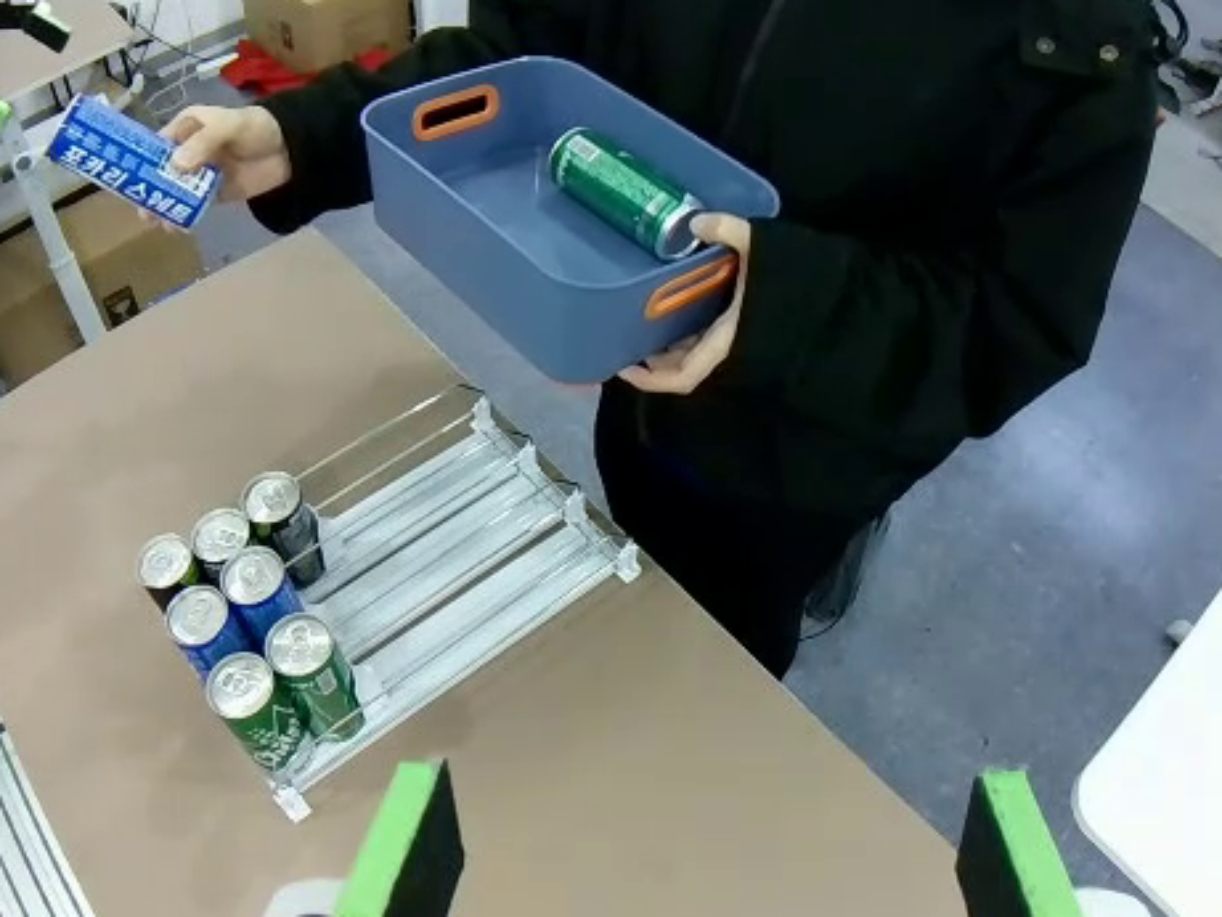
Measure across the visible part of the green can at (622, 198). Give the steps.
True span ≈ 5.0 cm
Opposite edges: (607, 221), (644, 166)
Apparent span = √((644 − 607)² + (221 − 166)²) = 66 px
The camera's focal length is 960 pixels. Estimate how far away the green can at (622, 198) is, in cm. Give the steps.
Distance from the camera = focal length × true span / apparent span = 960 × 5.0 / 66 = 72.7 cm
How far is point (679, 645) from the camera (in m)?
0.837
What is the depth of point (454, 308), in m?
2.270
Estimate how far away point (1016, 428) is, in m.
2.237
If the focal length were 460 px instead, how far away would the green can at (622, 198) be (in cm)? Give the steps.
Distance from the camera = focal length × true span / apparent span = 460 × 5.0 / 66 = 34.8 cm
